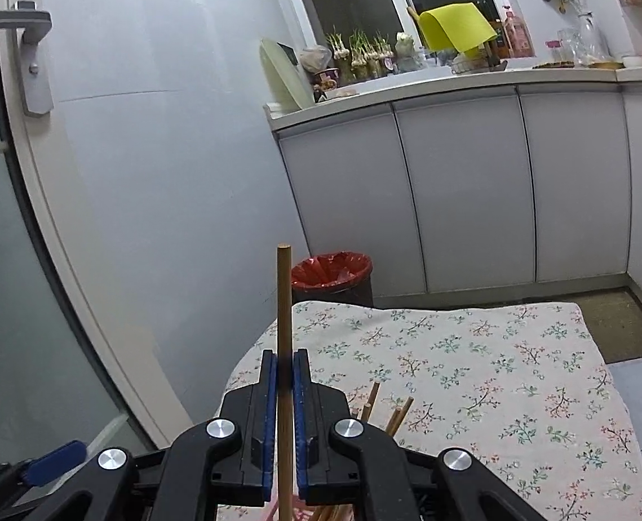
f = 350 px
Input: Please give distance of the spot at (355, 331) from the spot at (403, 251). Report lengths in centimetres. Return JSON.
Output: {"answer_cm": 56.6}
Input: Distance of the spot at (124, 59) relative to the spot at (245, 266) in centimetres? Return JSON.
Output: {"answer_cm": 58.6}
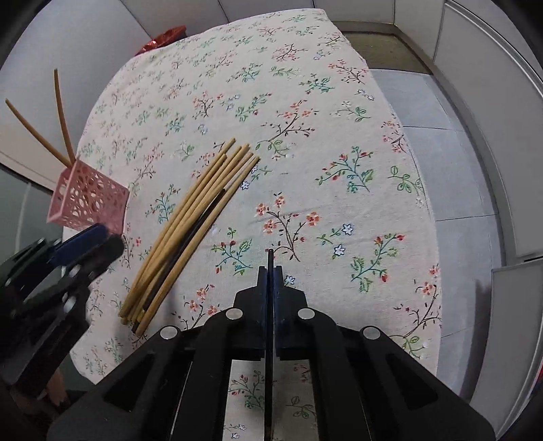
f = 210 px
Input: Please give distance of the spot at (291, 321) from the spot at (128, 231). Report lengths in centimetres. Return JSON.
Output: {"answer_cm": 24.5}
Input: Distance of the spot at (150, 173) relative to the spot at (361, 175) in centimetres? Return JSON.
Output: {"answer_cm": 25.2}
